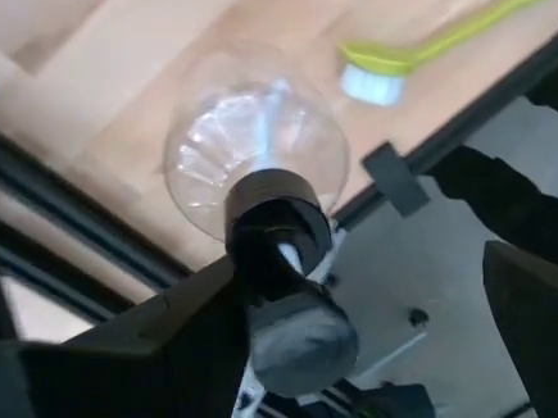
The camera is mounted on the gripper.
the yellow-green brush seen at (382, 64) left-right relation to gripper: right
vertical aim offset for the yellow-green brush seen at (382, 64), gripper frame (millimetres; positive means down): -43
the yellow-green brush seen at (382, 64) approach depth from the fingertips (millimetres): 149
